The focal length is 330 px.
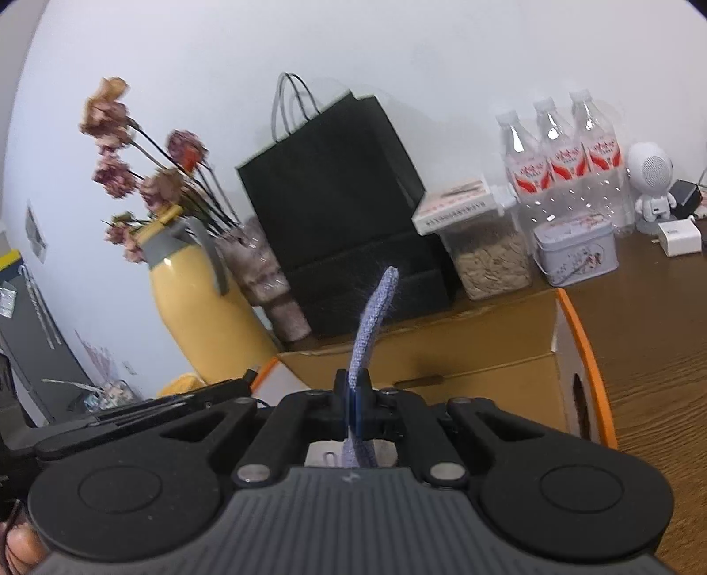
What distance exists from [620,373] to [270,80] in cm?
66.4

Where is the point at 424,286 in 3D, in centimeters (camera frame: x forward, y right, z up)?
(45.9, 10.2, 1.4)

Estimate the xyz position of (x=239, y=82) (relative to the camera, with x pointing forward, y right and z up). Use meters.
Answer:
(0.518, -0.221, 0.415)

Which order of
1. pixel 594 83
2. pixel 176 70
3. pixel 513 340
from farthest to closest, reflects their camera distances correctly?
pixel 176 70
pixel 594 83
pixel 513 340

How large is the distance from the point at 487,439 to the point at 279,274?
53.3cm

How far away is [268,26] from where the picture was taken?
44.2cm

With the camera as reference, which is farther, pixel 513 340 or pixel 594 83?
pixel 594 83

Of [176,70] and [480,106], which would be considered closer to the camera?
[480,106]

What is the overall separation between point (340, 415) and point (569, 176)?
0.455m

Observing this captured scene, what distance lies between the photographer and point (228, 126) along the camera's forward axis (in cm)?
57.3

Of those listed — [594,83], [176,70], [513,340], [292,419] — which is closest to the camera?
[292,419]

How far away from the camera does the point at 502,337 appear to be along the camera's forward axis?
284 millimetres

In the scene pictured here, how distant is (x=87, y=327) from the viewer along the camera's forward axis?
142.1cm

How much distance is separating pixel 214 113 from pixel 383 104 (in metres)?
0.361

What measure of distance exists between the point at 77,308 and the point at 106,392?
0.521 meters

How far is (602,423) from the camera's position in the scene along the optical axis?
0.125m

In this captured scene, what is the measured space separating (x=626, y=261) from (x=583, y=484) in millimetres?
430

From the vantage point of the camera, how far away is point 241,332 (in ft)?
1.595

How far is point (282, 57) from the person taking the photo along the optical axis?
469 millimetres

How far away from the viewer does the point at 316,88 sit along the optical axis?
0.484 metres

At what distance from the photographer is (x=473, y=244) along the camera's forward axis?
0.404 metres

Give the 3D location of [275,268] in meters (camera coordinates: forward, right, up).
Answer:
(0.565, -0.136, 0.048)

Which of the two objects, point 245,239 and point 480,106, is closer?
point 480,106
